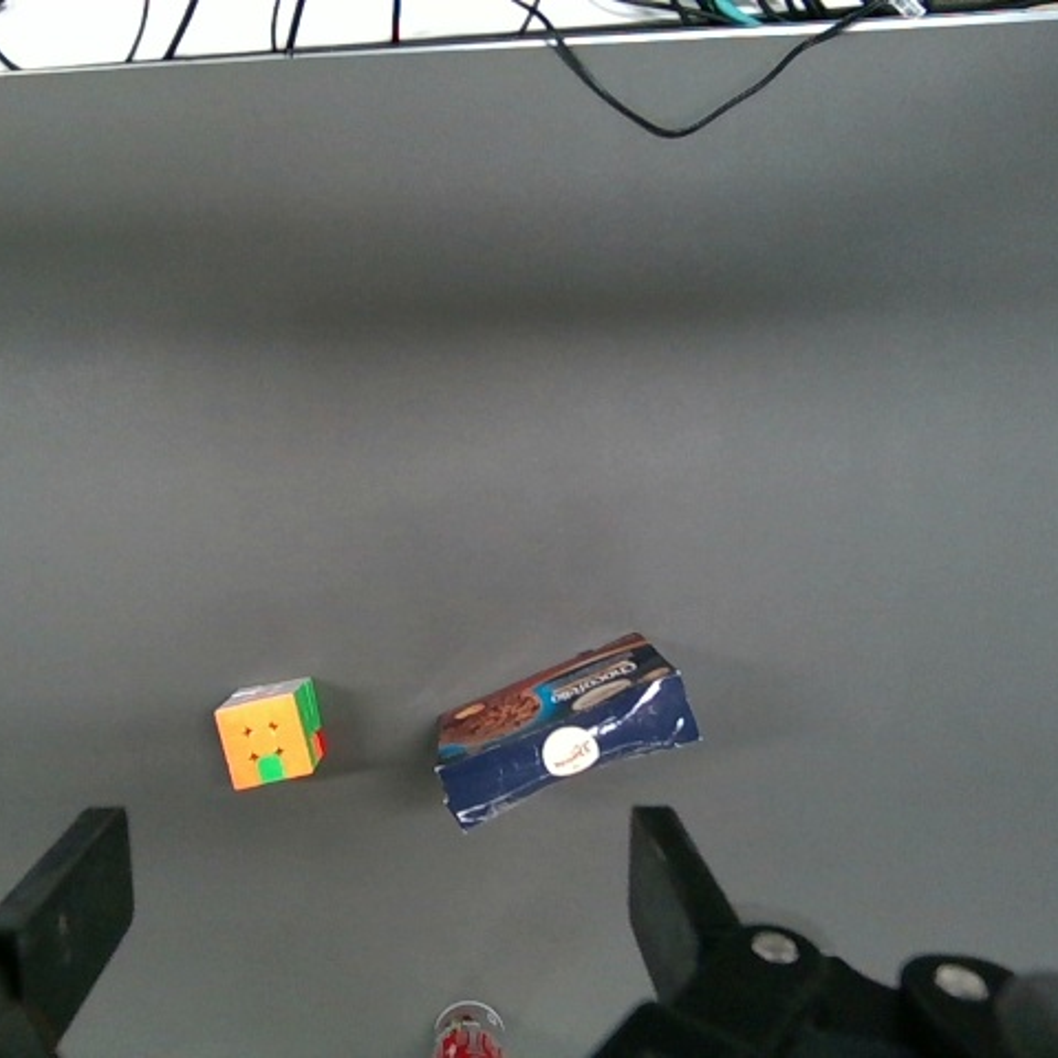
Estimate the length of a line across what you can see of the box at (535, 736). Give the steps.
Real size ≈ 15.6 cm
Edge pixels: (439, 774), (682, 680)
Apparent size = √((682 - 439)² + (774 - 680)²) = 261 px
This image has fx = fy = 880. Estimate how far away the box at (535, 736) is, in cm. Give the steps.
Depth = focal length · real size / apparent size = 880 · 15.6 / 261 = 52.6 cm
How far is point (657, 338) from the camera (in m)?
0.619
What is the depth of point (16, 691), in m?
0.644
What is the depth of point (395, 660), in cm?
63.5
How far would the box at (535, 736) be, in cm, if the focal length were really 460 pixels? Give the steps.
Depth = focal length · real size / apparent size = 460 · 15.6 / 261 = 27.5 cm
